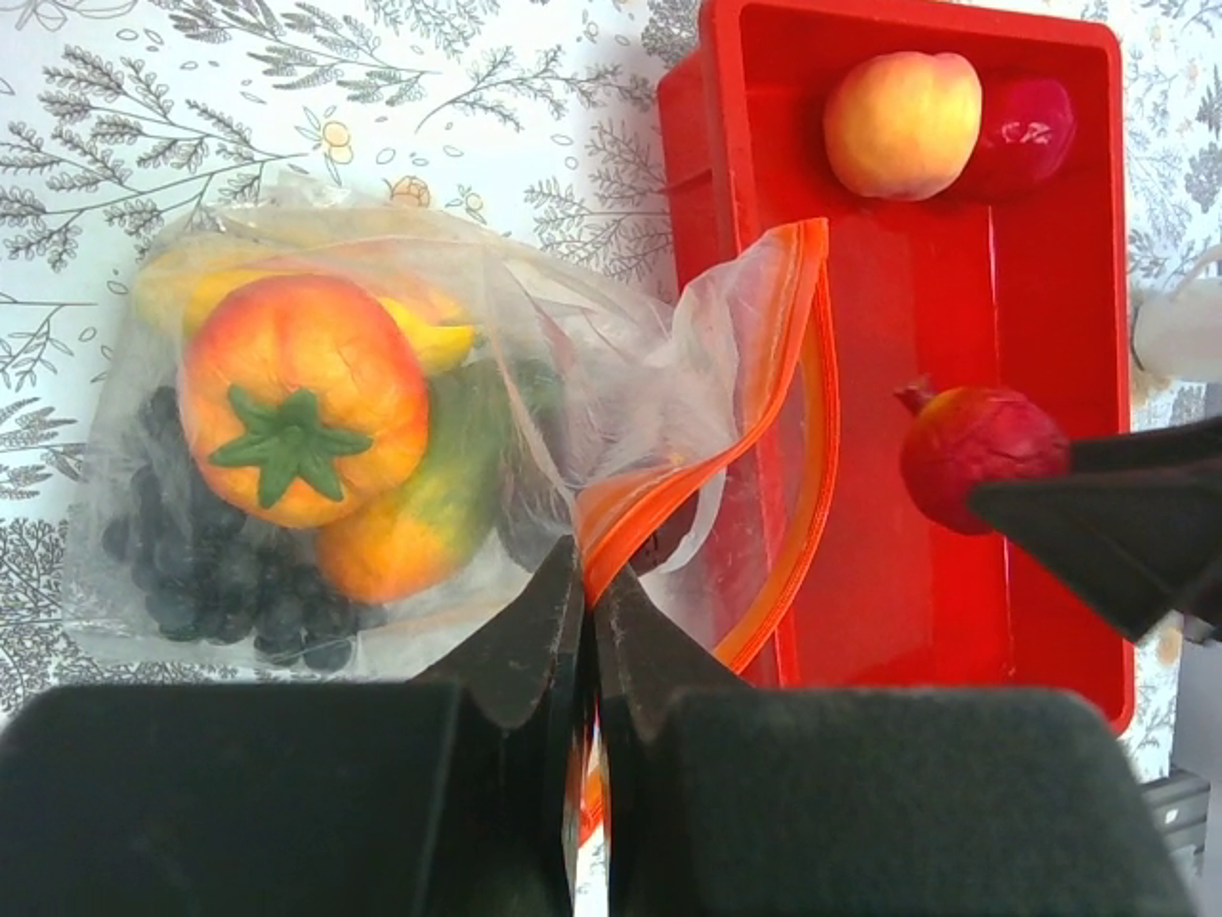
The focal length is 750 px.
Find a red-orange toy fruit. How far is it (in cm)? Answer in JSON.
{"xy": [969, 438], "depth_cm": 31.3}
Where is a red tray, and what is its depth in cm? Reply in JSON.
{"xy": [974, 295], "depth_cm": 49.5}
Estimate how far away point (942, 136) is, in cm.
37.3
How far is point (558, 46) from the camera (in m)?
0.36
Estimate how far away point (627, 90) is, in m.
0.37
